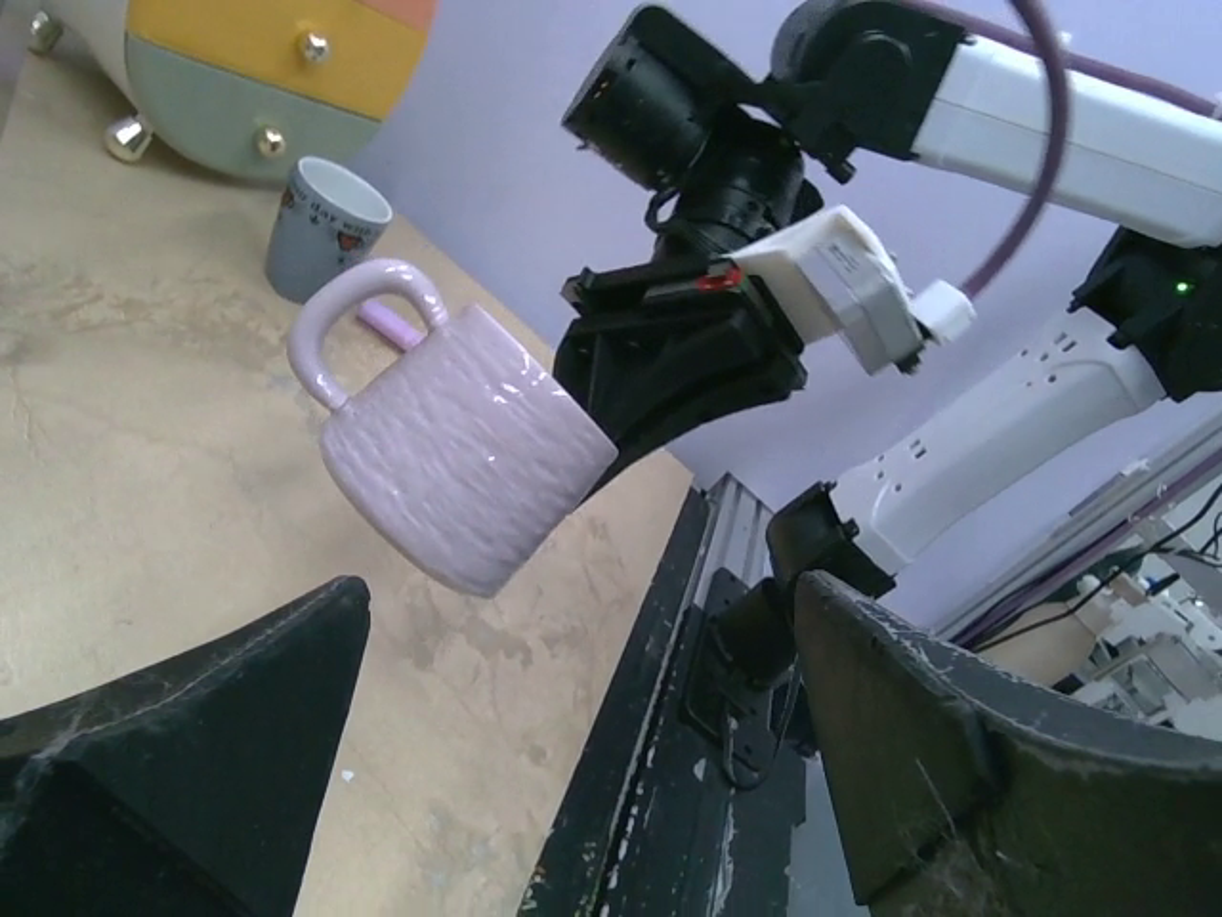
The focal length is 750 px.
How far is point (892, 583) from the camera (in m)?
0.505
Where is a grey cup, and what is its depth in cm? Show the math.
Pixel: (323, 226)
Opposite edges: (279, 295), (354, 175)
Apparent size = √((354 − 279)² + (295 − 175)²) = 142 px
True size ≈ 10.3 cm
Distance = focal length × true size ÷ apparent size = 750 × 10.3 ÷ 142 = 54.4 cm
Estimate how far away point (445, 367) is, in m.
0.280
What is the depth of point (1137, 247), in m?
0.421
